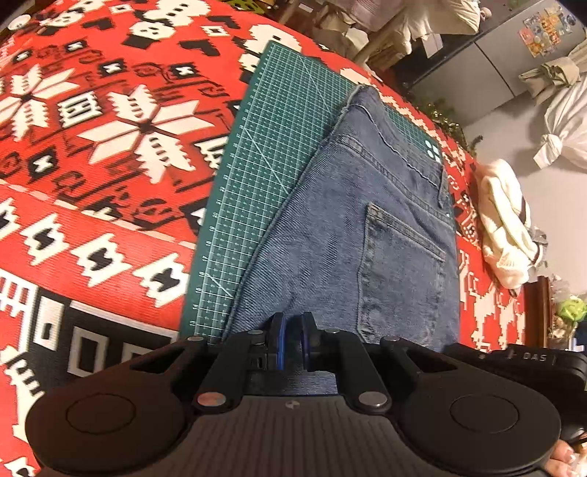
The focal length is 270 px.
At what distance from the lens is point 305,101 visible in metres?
0.243

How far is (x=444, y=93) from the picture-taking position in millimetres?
1293

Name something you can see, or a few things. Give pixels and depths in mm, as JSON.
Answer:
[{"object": "green cutting mat", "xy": [264, 165], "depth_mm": 201}, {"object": "crumpled cream garment", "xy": [506, 228], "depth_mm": 329}]

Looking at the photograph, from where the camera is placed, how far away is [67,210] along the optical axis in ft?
0.417

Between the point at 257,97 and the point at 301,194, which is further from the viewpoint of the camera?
the point at 257,97

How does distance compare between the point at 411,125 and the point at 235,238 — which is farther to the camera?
the point at 411,125

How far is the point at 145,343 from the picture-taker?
137 millimetres

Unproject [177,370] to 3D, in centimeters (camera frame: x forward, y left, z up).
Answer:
(7.1, 3.4, -3.4)

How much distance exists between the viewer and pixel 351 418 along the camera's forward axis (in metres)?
0.054

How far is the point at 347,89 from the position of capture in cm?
28.6

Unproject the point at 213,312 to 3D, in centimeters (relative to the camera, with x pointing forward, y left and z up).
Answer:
(15.9, 4.8, -3.4)

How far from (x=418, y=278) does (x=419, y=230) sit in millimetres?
48

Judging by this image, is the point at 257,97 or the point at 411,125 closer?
the point at 257,97

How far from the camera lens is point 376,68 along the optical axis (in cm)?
134.7

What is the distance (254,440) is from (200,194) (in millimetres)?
160

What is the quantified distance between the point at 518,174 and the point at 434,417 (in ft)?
5.821

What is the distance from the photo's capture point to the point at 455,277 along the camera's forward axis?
266 mm

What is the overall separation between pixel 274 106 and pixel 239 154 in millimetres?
70
